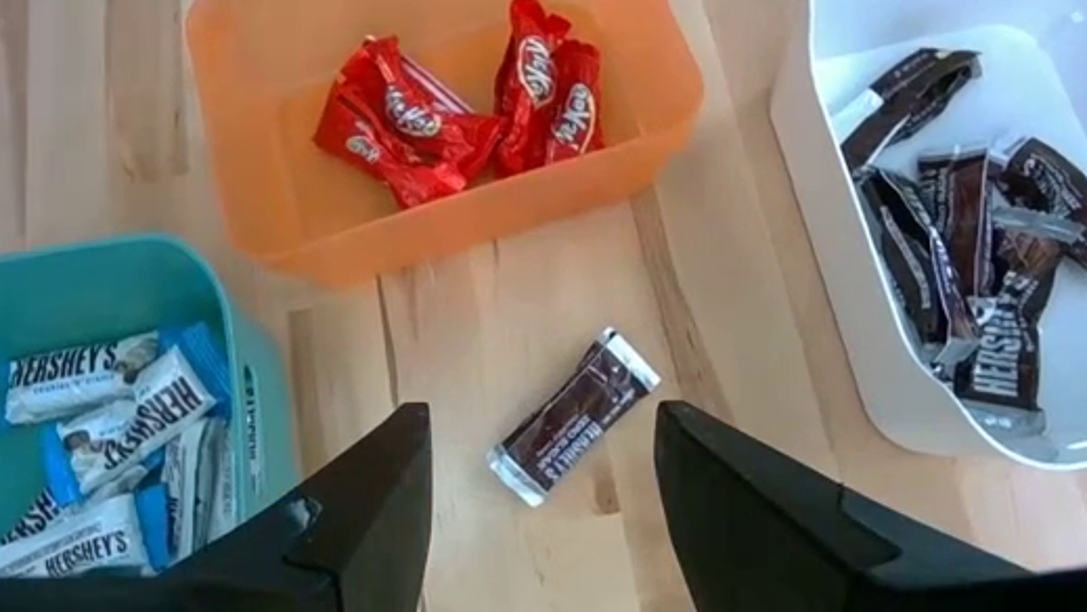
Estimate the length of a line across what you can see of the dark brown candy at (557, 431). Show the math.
Real span ≈ 7.6 cm
Edge pixels: (505, 484), (637, 352)
Span in pixels = √((637 - 505)² + (484 - 352)²) = 187 px
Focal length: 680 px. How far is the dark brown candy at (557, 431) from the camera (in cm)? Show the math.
Depth = focal length · real span / span in pixels = 680 · 7.6 / 187 = 27.6 cm
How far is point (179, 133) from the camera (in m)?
0.340
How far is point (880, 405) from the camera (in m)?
0.255
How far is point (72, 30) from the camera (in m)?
0.362
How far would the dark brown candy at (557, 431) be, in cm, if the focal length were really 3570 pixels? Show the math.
Depth = focal length · real span / span in pixels = 3570 · 7.6 / 187 = 145.1 cm
